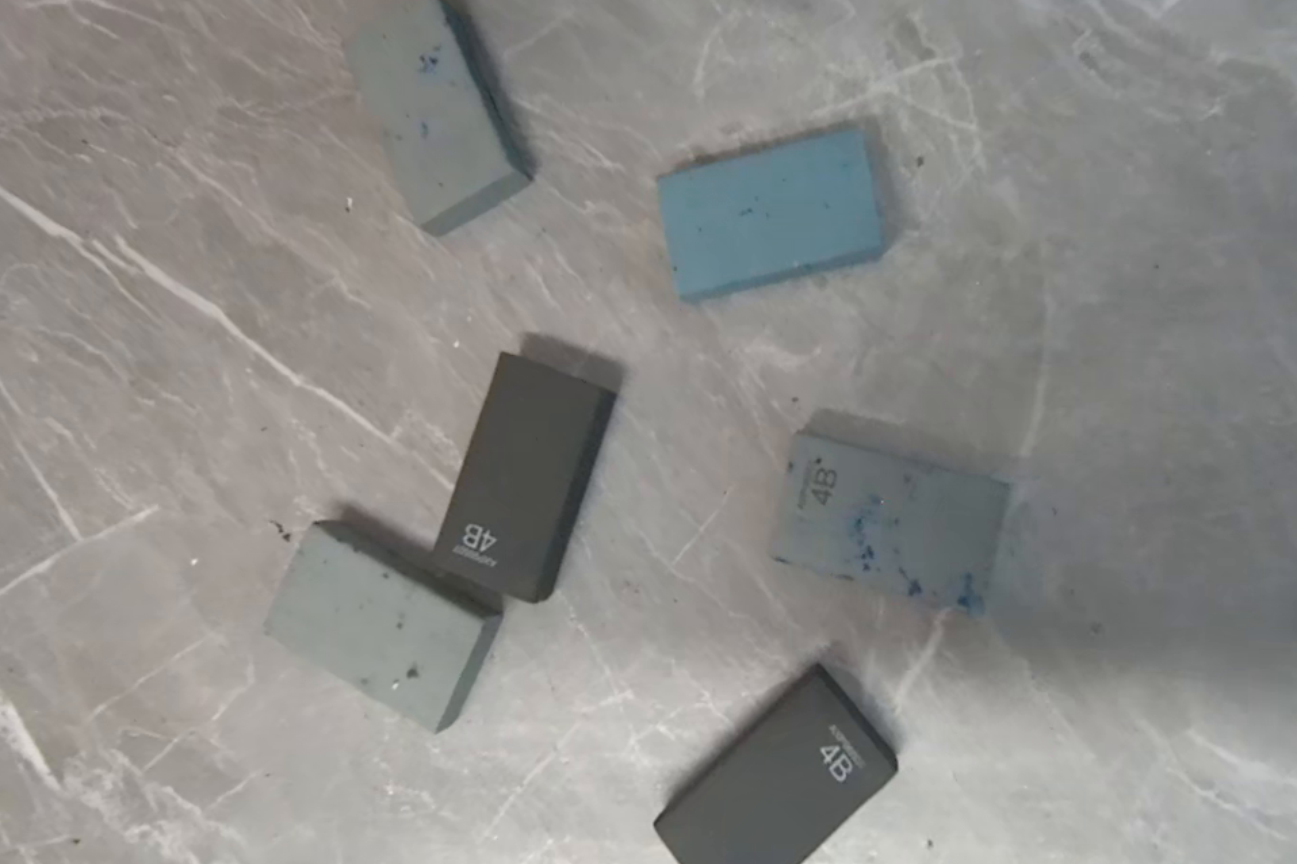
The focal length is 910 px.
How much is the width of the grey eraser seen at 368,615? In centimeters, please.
2.5
